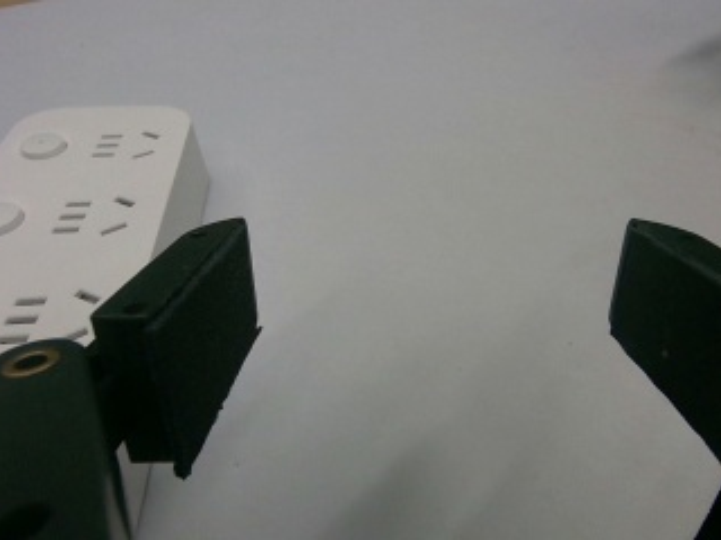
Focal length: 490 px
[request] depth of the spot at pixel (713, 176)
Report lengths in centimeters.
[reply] 23.3 cm
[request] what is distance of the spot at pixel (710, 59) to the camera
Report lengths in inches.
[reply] 13.1 in
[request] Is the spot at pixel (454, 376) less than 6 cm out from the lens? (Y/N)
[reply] N
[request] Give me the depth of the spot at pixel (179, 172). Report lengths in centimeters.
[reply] 18.5 cm
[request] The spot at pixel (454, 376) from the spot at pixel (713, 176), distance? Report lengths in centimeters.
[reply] 18.5 cm
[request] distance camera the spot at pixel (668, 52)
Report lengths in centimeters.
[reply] 34.0 cm
